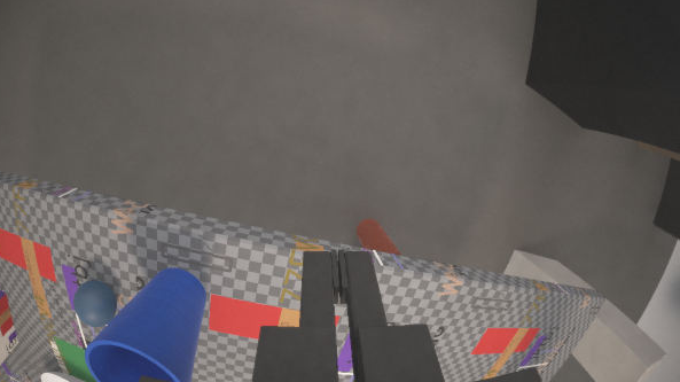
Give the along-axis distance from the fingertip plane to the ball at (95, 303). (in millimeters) 18 millimeters from the fingertips.
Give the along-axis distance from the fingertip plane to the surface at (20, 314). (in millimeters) 24 millimeters from the fingertips.
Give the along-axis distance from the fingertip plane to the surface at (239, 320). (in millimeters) 51 millimeters from the fingertips.
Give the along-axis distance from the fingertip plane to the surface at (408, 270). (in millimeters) 70 millimeters from the fingertips.
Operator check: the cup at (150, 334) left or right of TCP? Looks like left.
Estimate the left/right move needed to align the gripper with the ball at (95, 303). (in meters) Approximately 0.178 meters left.
